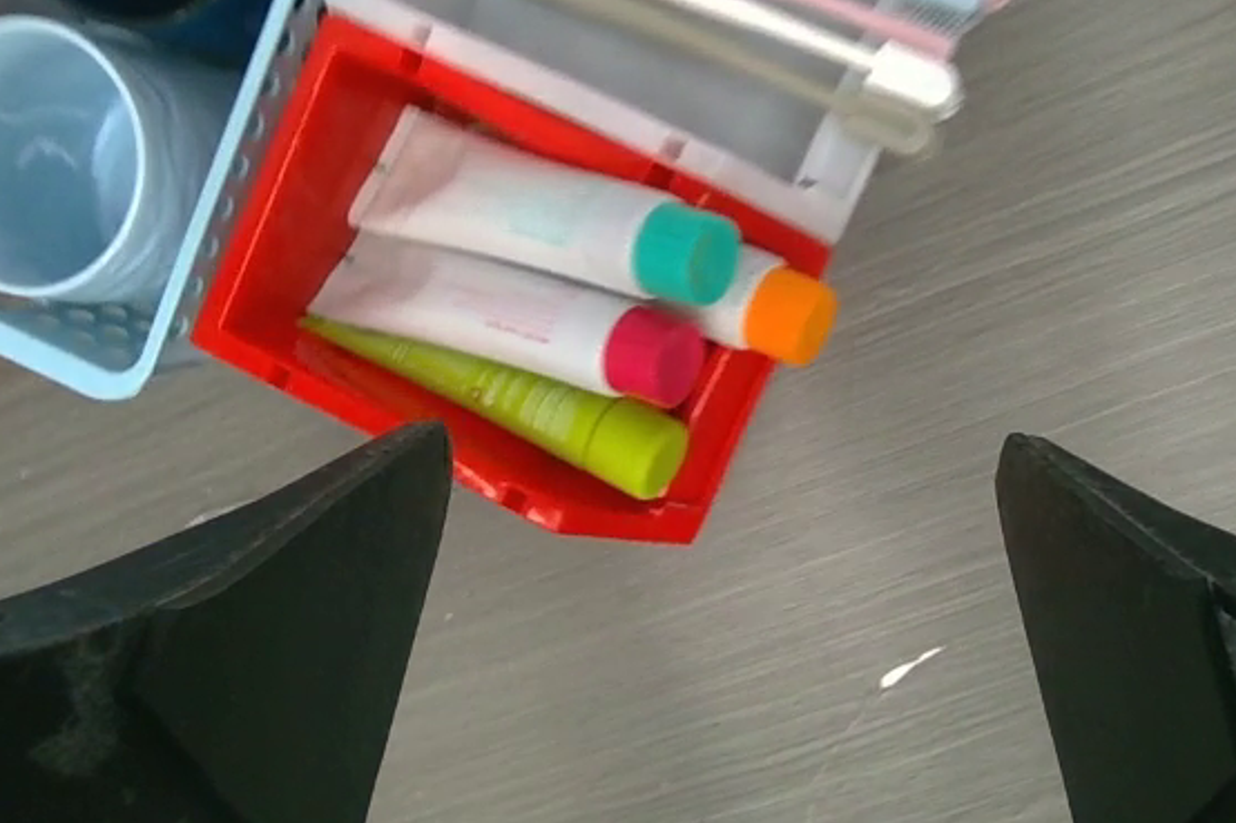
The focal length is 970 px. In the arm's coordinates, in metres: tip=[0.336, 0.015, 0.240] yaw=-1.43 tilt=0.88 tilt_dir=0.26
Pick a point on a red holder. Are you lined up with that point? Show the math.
Red holder: at (371, 79)
Where the gripper would land if lowered vertically: (811, 375)
Gap right in the picture ≈ -0.146 m
Gap up in the picture ≈ 0.103 m
Picture right, in the arm's axes = (cos(yaw), sin(yaw)) = (cos(-1.43), sin(-1.43)) = (0.140, -0.990)
Picture up, in the arm's axes = (-sin(yaw), cos(yaw)) = (0.990, 0.140)
Move = gap right * picture right + gap up * picture up = -0.146 * (0.140, -0.990) + 0.103 * (0.990, 0.140) = (0.082, 0.159) m
Target = tip + move = (0.336, 0.015) + (0.082, 0.159) = (0.418, 0.174) m
Distance to move = sqrt(0.082^2 + 0.159^2) = 0.179 m
Lined up (within 0.02 m)? 0.179 >= 0.02, so no
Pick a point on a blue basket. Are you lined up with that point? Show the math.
Blue basket: at (94, 349)
Where the gripper would land if lowered vertically: (811, 375)
Gap right in the picture ≈ -0.239 m
Gap up in the picture ≈ 0.011 m
Picture right, in the arm's axes = (cos(yaw), sin(yaw)) = (cos(-1.43), sin(-1.43)) = (0.140, -0.990)
Picture up, in the arm's axes = (-sin(yaw), cos(yaw)) = (0.990, 0.140)
Move = gap right * picture right + gap up * picture up = -0.239 * (0.140, -0.990) + 0.011 * (0.990, 0.140) = (-0.023, 0.238) m
Target = tip + move = (0.336, 0.015) + (-0.023, 0.238) = (0.313, 0.253) m
Distance to move = sqrt((-0.023)^2 + 0.238^2) = 0.239 m
Lined up (within 0.02 m)? 0.239 >= 0.02, so no
